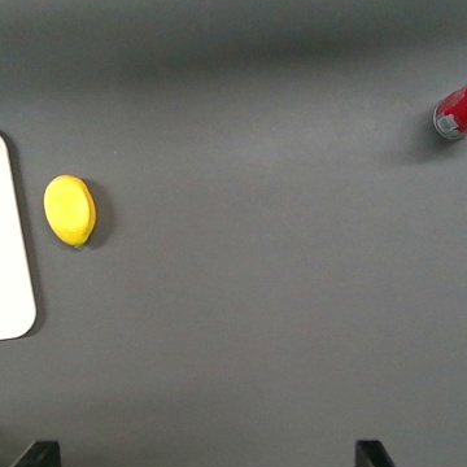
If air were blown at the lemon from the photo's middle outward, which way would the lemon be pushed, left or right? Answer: left
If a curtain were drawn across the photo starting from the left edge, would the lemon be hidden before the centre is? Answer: yes
